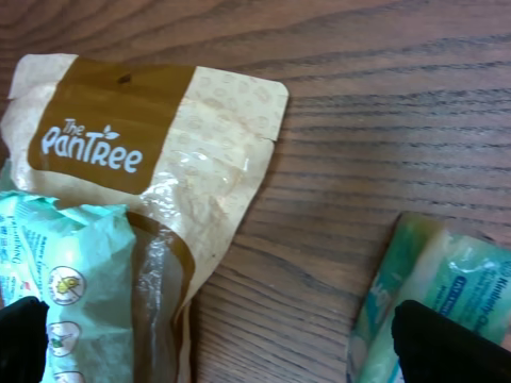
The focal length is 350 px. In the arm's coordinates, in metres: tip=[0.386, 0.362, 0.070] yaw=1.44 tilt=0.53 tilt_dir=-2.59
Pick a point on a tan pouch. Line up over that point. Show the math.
Tan pouch: at (148, 137)
Spot straight below the gripper: (284, 259)
Offset right in the picture ~ -0.051 m
Offset up in the picture ~ 0.056 m
Picture right, in the arm's axes = (cos(yaw), sin(yaw)) = (cos(1.44), sin(1.44)) = (0.130, 0.991)
Picture up, in the arm's axes = (-sin(yaw), cos(yaw)) = (-0.991, 0.130)
Move = offset right * picture right + offset up * picture up = -0.051 * (0.130, 0.991) + 0.056 * (-0.991, 0.130) = (-0.062, -0.043) m
New position = tip + move = (0.386, 0.362) + (-0.062, -0.043) = (0.324, 0.319) m
Length of the move = sqrt((-0.062)**2 + (-0.043)**2) = 0.075 m
Already lined up (within 0.02 m)? 0.075 >= 0.02, so no
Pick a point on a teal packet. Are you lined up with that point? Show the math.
Teal packet: at (63, 248)
Spot straight below the gripper: (284, 259)
Offset right in the picture ~ -0.054 m
Offset up in the picture ~ 0.016 m
Picture right, in the arm's axes = (cos(yaw), sin(yaw)) = (cos(1.44), sin(1.44)) = (0.130, 0.991)
Picture up, in the arm's axes = (-sin(yaw), cos(yaw)) = (-0.991, 0.130)
Move = offset right * picture right + offset up * picture up = -0.054 * (0.130, 0.991) + 0.016 * (-0.991, 0.130) = (-0.023, -0.051) m
New position = tip + move = (0.386, 0.362) + (-0.023, -0.051) = (0.363, 0.311) m
Length of the move = sqrt((-0.023)**2 + (-0.051)**2) = 0.056 m
Lined up (within 0.02 m)? 0.056 >= 0.02, so no
